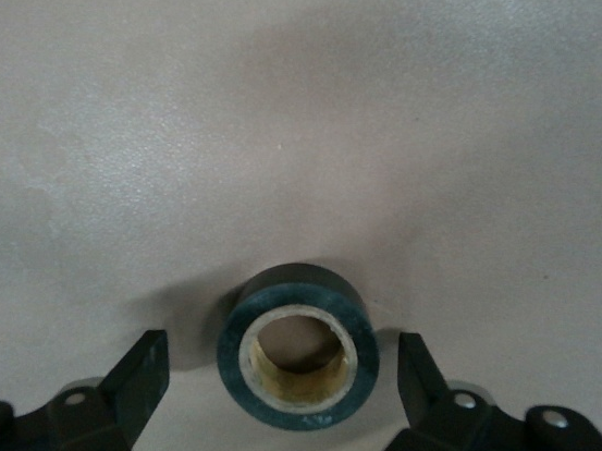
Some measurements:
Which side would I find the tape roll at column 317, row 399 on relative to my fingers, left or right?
Confirmed: right.
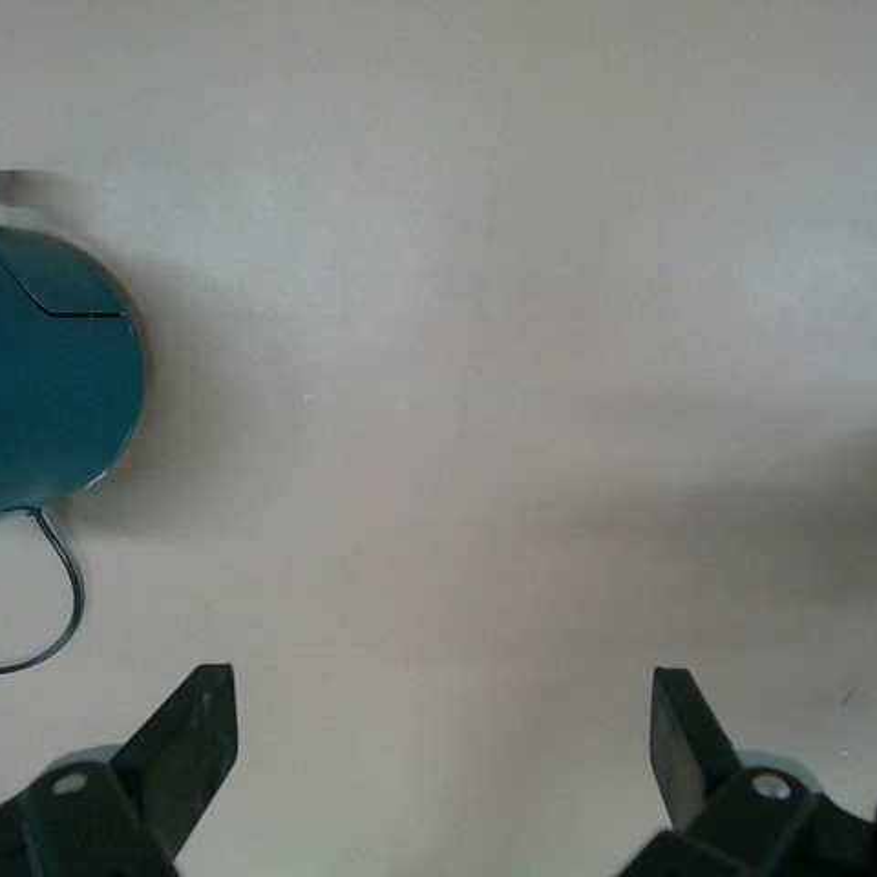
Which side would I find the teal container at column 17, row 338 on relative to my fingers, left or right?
Confirmed: left.
